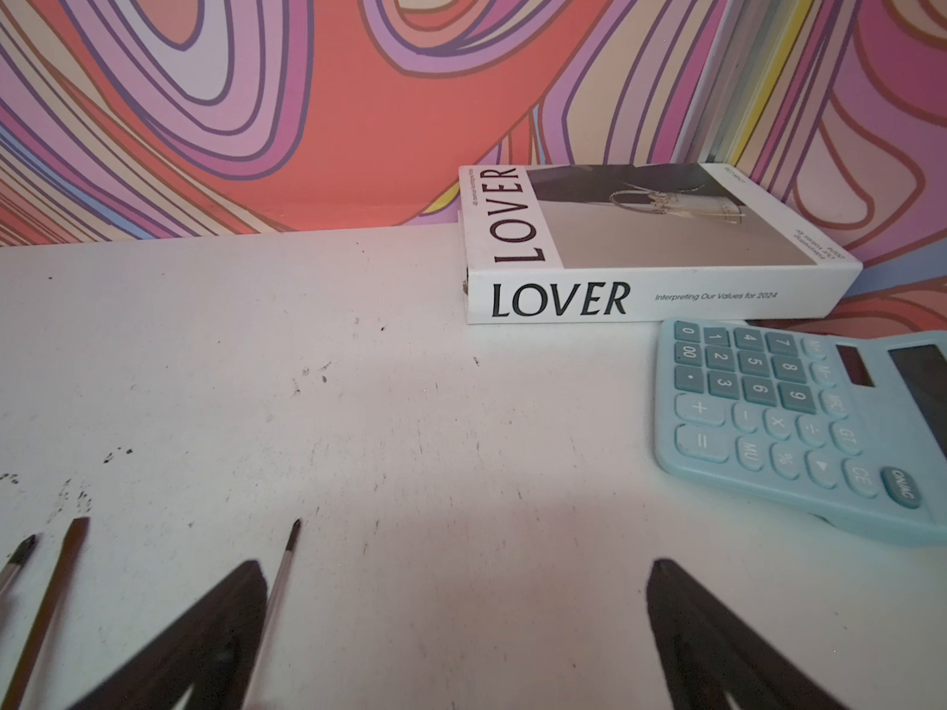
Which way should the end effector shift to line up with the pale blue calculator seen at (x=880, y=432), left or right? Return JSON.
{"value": "right"}
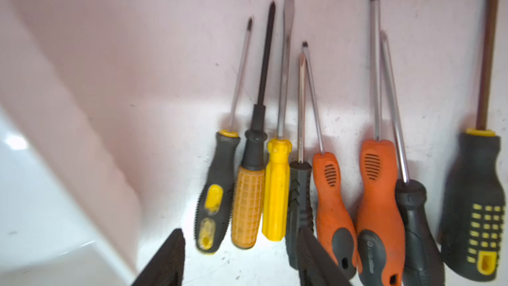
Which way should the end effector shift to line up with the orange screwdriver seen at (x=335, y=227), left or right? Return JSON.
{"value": "right"}
